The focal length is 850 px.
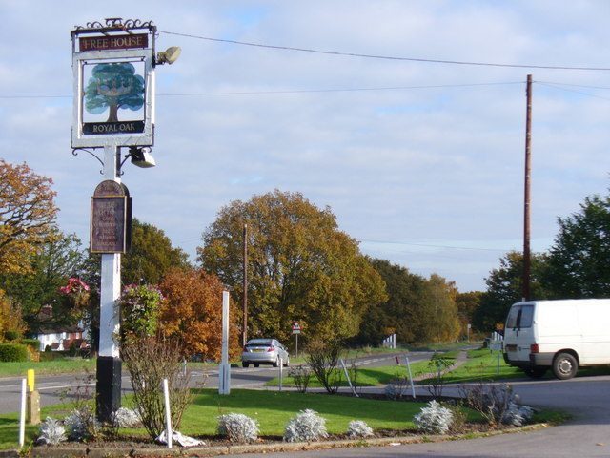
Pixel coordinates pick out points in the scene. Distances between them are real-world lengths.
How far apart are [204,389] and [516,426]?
7.91m

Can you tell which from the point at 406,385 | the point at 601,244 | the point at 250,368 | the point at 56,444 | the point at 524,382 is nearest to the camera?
the point at 56,444

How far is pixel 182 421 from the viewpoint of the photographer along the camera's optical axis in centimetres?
1314

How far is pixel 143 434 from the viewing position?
1230 cm

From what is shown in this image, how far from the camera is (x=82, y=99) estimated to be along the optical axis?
1411cm

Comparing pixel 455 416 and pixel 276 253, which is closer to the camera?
pixel 455 416

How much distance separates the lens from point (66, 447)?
11.3 metres

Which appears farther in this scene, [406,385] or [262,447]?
[406,385]

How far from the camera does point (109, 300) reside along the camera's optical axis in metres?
13.3

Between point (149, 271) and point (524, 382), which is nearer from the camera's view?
point (524, 382)

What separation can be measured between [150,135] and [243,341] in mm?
36777

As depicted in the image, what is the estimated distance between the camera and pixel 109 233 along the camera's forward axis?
1345 cm

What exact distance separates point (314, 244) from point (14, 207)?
2437 cm

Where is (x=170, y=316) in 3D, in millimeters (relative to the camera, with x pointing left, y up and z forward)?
(6763, -4373, 42500)

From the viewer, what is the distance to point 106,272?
528 inches

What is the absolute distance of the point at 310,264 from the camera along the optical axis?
62.8 meters

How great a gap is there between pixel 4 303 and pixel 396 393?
138ft

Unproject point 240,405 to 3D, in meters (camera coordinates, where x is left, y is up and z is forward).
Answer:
(1.20, -3.27, 15.78)

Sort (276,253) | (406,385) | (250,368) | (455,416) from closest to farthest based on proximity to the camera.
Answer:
1. (455,416)
2. (406,385)
3. (250,368)
4. (276,253)

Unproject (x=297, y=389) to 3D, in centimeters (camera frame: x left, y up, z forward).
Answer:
(19, -419, 2212)

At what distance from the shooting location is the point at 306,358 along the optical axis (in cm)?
2194

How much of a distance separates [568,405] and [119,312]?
32.0ft

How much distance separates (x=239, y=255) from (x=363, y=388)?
38.2m
